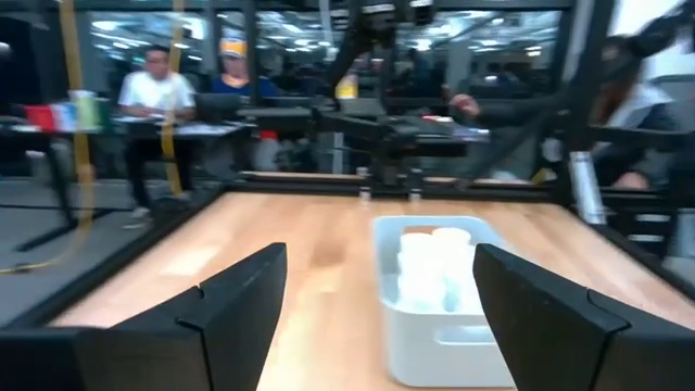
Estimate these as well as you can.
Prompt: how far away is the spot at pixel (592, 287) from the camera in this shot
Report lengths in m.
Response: 0.435 m

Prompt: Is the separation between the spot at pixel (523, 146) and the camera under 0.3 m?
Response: no

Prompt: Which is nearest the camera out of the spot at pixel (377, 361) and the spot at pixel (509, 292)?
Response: the spot at pixel (509, 292)

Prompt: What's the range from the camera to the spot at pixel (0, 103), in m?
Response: 2.171 m

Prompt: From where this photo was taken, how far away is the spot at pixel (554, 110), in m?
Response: 0.700 m

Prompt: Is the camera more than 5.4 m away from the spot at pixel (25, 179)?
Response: no

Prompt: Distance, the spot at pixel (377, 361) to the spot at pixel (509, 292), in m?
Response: 0.269 m

